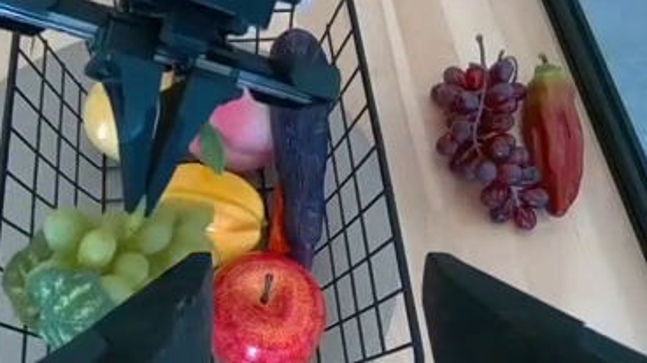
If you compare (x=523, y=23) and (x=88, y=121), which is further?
(x=523, y=23)

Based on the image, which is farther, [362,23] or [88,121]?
[362,23]

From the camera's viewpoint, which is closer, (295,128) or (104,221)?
(104,221)

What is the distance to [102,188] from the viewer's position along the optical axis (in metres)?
0.425

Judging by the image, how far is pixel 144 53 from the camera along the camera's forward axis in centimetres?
25.6

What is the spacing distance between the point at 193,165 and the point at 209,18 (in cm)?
15.9

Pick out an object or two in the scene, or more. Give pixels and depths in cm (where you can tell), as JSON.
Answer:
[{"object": "orange mango", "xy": [216, 206]}, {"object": "eggplant", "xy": [295, 135], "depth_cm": 38.6}, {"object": "green grapes", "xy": [102, 242], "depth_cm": 25.0}, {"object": "red pepper", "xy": [554, 135], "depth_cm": 48.4}, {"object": "yellow fruit", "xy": [102, 121]}, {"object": "red apple", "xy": [265, 313], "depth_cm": 34.0}]

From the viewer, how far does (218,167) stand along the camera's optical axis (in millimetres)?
385

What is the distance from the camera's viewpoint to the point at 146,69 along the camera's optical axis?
255 millimetres

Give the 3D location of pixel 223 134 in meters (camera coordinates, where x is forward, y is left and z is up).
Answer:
(0.398, 0.071, 0.033)

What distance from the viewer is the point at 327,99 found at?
0.323m

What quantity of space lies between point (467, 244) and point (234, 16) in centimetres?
28.9

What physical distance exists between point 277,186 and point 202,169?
0.055 meters

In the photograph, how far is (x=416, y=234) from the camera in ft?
1.502

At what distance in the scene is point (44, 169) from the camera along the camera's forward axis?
424 millimetres

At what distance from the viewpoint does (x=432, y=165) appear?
1.596 ft

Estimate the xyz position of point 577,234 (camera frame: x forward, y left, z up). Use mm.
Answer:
(480, -201, -42)

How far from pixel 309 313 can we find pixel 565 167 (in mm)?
250
